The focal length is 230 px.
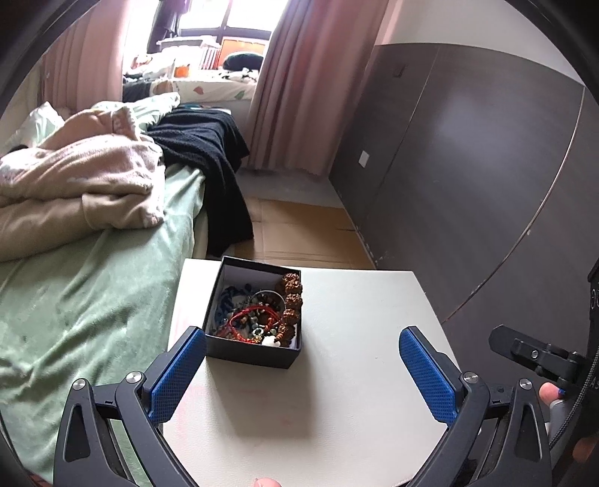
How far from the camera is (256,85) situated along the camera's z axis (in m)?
1.071

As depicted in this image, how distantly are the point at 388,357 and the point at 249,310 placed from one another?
8.24 inches

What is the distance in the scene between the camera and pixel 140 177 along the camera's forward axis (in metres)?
0.352

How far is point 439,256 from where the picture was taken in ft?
2.434

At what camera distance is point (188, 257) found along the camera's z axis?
1.354 ft

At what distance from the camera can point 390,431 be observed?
21.7cm

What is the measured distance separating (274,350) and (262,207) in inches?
44.80

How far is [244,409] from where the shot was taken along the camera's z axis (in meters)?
0.209

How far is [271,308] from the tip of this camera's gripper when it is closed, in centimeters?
16.8

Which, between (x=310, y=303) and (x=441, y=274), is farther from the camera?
(x=441, y=274)

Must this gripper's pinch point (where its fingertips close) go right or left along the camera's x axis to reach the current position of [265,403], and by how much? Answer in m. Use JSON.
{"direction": "left", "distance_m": 0.040}

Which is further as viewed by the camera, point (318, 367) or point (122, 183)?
point (122, 183)

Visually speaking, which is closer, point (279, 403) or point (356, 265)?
point (279, 403)

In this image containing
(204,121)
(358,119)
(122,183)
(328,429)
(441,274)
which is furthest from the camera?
(358,119)

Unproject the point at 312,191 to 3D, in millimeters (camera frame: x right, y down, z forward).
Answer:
(72, -471, 1537)

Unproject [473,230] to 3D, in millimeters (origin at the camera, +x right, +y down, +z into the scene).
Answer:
(563, -97, 596)

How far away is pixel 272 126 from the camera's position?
4.354ft

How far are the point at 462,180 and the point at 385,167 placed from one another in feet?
1.639

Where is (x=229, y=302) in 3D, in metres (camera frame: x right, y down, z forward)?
(-0.093, 0.053, 0.283)

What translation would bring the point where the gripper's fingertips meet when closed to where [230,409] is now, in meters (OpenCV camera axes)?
(-0.077, 0.127, 0.074)

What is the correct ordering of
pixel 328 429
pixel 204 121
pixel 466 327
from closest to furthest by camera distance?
pixel 328 429 → pixel 466 327 → pixel 204 121

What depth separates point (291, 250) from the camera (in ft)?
3.517

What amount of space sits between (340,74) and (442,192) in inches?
41.25

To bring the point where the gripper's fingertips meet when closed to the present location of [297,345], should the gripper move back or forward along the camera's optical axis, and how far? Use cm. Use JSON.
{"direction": "forward", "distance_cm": 10.4}

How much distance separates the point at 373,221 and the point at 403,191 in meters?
0.262

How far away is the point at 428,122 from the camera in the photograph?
74.8cm

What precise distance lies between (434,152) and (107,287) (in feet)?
3.525
